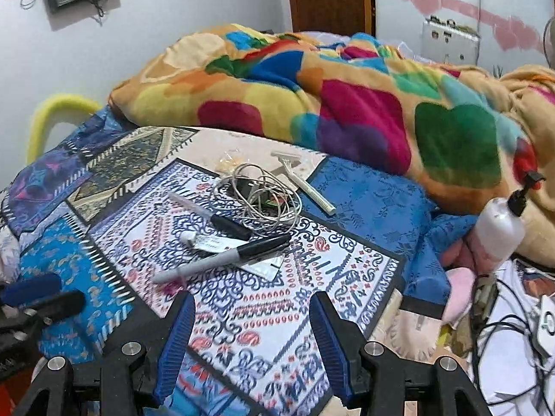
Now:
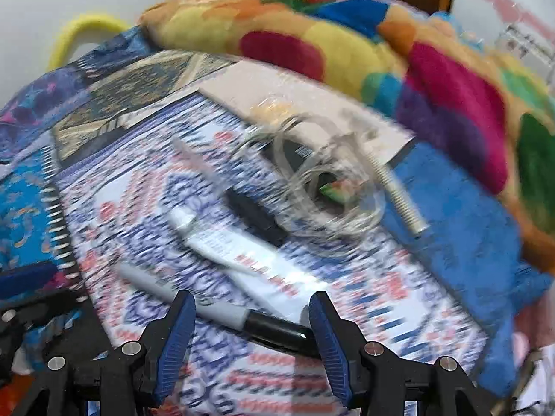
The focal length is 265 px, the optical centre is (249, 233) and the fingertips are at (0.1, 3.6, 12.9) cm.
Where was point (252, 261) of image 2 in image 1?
[234, 248]
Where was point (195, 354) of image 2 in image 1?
[212, 306]
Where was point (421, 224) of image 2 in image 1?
[332, 206]
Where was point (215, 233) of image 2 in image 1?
[210, 239]
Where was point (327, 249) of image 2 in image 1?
[276, 234]
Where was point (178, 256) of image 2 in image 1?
[190, 259]
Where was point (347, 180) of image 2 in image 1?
[279, 194]
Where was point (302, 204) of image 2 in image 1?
[255, 213]
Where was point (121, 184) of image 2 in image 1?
[142, 228]
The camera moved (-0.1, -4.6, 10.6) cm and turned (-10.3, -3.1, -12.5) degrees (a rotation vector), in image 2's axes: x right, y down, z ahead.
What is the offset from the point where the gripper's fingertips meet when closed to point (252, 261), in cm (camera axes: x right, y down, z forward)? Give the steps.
Same point in image 1: (234, 248)
Lens distortion: small
With the camera's turn undone = (234, 248) rotated by (10.3, 3.1, 12.5) degrees = (251, 198)
Parallax in y = 198 - 261 = -63 px
Pixels from centre = 198 - 233 = -35 px
Depth = (focal length × move down - pixels from centre × move ahead) / parallax = (265 × (-4.6) - (-35) × 10.6) / (-63) = (-1219 - (-371)) / (-63) = -848 / (-63) = 13.5 cm
Right of the camera = (x - centre x) × depth / focal length = (252 - 249) × 13.5 / 265 = 0.2 cm
Down from the camera = (y - centre y) × depth / focal length = (261 - 233) × 13.5 / 265 = 1.4 cm
Offset = (right, down, depth) - fingertips = (0.2, 1.4, 13.5) - (0.1, 3.6, 12.9) = (0.1, -2.2, 0.6) cm
Between the fingers? no
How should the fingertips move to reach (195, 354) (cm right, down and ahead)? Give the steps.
Same point in image 1: (212, 306)
Lens distortion: too large to triangulate
Depth by eye ≈ 12.1 cm
Right of the camera ≈ -2.7 cm
Down from the camera ≈ 6.1 cm
Offset = (right, down, depth) - fingertips = (-2.7, 6.1, 12.1) - (0.1, 3.6, 12.9) = (-2.8, 2.5, -0.8) cm
Between the fingers? no
